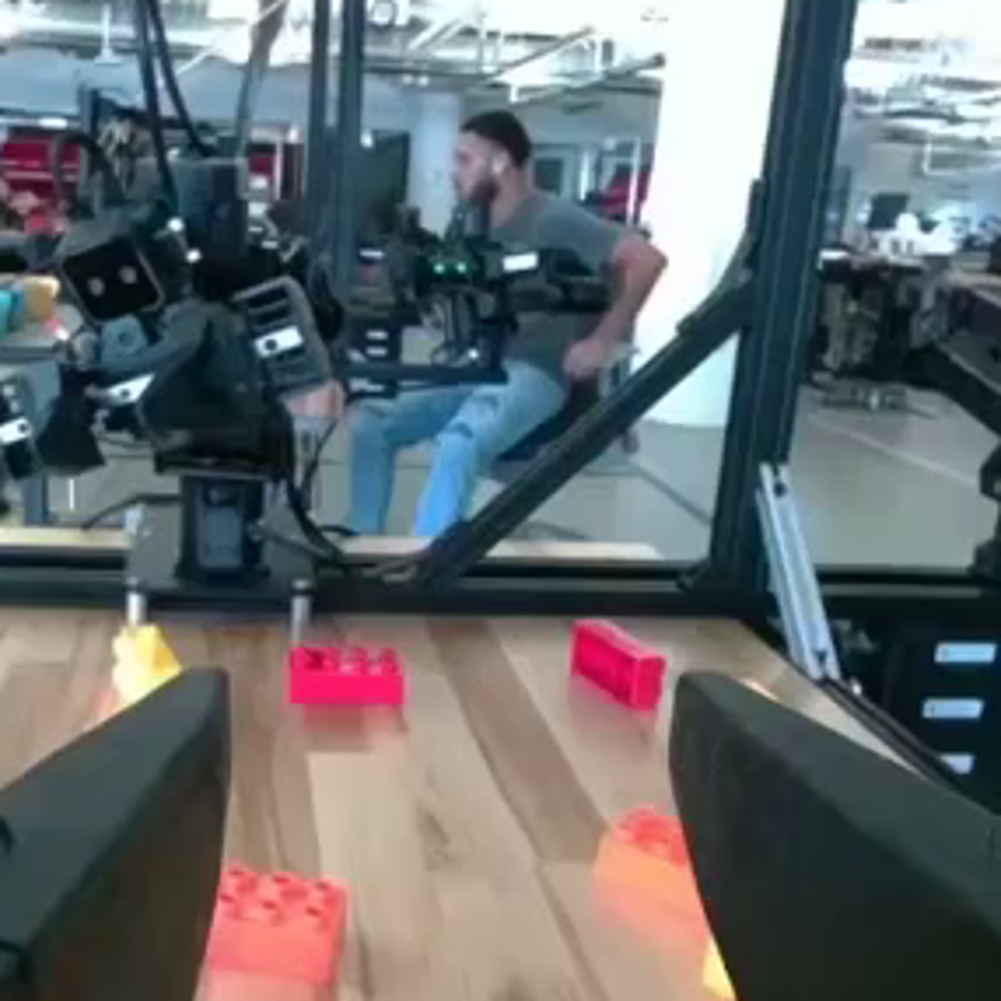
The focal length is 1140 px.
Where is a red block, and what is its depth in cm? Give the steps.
Position in the image: (278, 911)
Endpoints: (269, 976), (286, 872)
Span in the image = √((286 − 269)² + (976 − 872)²) = 105 px
Actual span ≈ 3.6 cm
Distance = focal length × actual span ÷ span in the image = 1140 × 3.6 ÷ 105 = 39.1 cm
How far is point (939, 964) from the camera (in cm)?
6.8
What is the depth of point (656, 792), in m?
0.549
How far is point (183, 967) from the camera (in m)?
0.088
